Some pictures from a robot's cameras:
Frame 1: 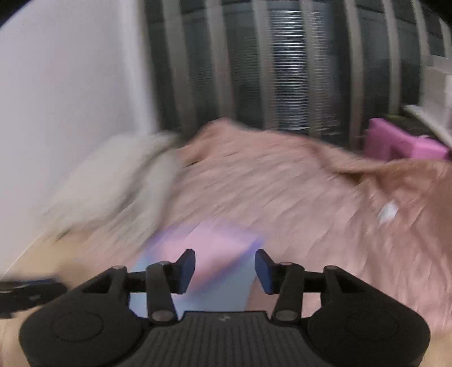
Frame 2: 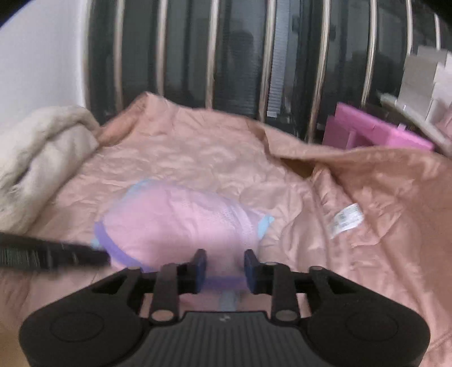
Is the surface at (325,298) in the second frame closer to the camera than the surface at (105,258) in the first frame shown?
yes
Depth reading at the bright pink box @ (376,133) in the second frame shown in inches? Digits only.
10.3
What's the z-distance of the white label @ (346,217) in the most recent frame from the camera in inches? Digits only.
7.3
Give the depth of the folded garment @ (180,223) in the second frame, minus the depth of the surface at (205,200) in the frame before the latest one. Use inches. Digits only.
-4.9
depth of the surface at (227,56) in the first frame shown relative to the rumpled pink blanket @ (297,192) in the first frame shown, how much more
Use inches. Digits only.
8.1
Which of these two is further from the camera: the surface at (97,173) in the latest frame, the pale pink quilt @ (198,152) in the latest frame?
pale pink quilt @ (198,152) in the latest frame
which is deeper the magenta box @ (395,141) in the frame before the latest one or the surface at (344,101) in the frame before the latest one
surface at (344,101) in the frame before the latest one
